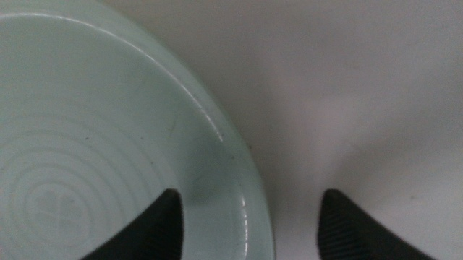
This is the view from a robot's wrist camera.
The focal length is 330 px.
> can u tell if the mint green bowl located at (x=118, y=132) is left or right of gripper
Left.
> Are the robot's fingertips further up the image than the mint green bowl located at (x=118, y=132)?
No.
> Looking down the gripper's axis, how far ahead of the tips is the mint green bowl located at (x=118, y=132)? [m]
0.019 m.
